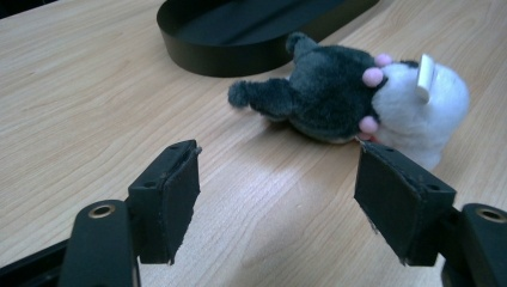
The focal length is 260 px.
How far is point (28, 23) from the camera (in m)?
0.34
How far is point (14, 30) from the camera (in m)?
0.33
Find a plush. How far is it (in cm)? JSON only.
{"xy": [353, 95], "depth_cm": 14.4}
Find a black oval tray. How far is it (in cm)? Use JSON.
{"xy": [224, 35], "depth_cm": 27.2}
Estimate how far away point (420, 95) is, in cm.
12.1
